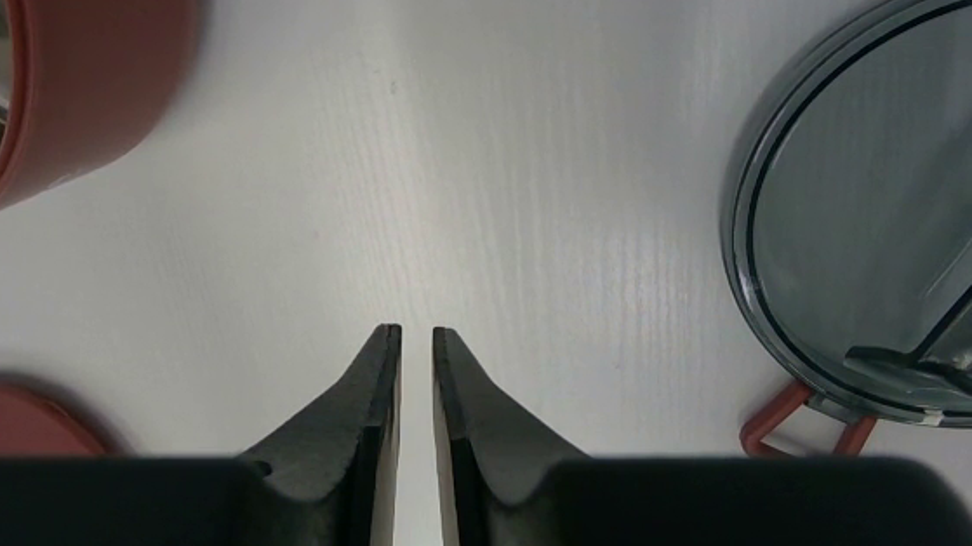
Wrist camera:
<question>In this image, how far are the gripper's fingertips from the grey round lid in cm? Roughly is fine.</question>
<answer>Around 15 cm, I'd say.</answer>
